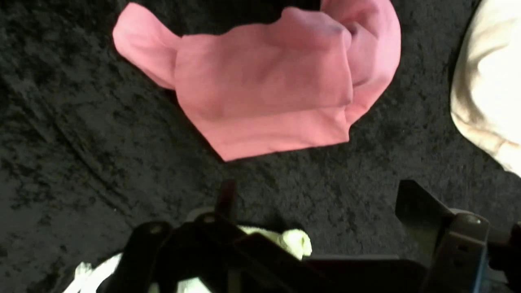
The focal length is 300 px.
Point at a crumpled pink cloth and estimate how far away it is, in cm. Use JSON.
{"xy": [265, 85], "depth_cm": 22.0}
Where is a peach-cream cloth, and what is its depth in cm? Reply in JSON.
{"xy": [497, 81], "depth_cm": 29.1}
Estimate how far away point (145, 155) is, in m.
0.287
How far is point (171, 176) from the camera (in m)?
0.298
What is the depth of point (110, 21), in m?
0.251
